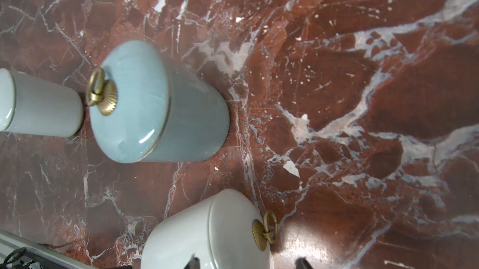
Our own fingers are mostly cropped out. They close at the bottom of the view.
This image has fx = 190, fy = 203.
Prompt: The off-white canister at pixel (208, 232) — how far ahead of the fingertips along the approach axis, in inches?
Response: 0.9 in.

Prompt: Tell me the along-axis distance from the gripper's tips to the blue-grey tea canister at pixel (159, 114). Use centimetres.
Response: 5.2 cm.

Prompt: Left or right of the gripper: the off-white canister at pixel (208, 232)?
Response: Left.

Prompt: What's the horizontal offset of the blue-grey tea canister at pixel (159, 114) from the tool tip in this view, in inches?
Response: Left: 2.2 in.

